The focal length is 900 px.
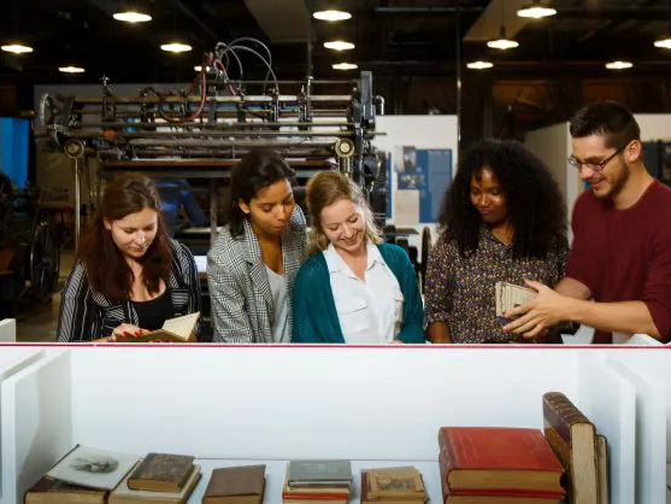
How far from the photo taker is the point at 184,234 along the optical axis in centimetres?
512

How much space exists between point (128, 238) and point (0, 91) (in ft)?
24.2

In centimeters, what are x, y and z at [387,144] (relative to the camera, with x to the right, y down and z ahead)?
(47, -97, 810)

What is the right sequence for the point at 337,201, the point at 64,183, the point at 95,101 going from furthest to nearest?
the point at 64,183 > the point at 95,101 > the point at 337,201

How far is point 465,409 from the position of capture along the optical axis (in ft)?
6.41

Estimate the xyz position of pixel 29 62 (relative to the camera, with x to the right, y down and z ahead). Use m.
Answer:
(-3.21, -1.99, 9.39)

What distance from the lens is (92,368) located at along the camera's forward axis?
6.39 feet

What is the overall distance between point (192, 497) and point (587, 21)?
8.73 metres

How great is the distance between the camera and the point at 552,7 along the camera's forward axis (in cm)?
912

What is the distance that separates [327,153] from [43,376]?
281 centimetres

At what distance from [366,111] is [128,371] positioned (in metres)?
2.44

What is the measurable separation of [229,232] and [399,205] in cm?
552

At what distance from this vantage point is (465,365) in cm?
194

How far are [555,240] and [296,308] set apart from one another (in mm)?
785

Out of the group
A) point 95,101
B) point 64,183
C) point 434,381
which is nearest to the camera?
point 434,381

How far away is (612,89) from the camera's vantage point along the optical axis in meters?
9.49

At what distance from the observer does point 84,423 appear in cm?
197

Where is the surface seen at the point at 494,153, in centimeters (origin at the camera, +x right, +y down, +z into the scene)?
(47, -29, 266)

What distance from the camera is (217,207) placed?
4846 millimetres

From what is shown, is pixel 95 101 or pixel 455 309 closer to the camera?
pixel 455 309

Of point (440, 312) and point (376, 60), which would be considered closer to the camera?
point (440, 312)

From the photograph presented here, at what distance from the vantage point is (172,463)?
1764mm

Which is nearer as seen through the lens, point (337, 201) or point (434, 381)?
point (434, 381)
